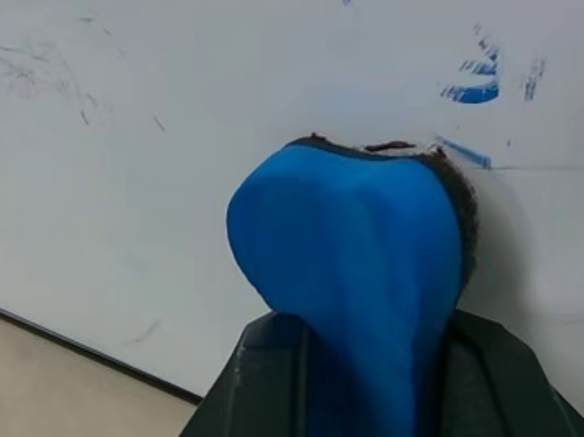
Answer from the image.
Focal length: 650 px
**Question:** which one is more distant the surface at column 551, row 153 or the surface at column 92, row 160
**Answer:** Of the surface at column 551, row 153 and the surface at column 92, row 160, the one farther from the camera is the surface at column 92, row 160.

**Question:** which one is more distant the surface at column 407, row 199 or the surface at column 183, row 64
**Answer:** Of the surface at column 407, row 199 and the surface at column 183, row 64, the one farther from the camera is the surface at column 183, row 64.

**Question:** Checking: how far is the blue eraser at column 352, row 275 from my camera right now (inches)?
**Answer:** In this image, the depth of the blue eraser at column 352, row 275 is roughly 3.2 inches.

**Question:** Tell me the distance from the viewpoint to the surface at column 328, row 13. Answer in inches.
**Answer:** The surface at column 328, row 13 is at a depth of 3.3 inches.

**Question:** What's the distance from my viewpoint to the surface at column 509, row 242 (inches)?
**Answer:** From the viewpoint of this photo, the surface at column 509, row 242 is 3.6 inches away.

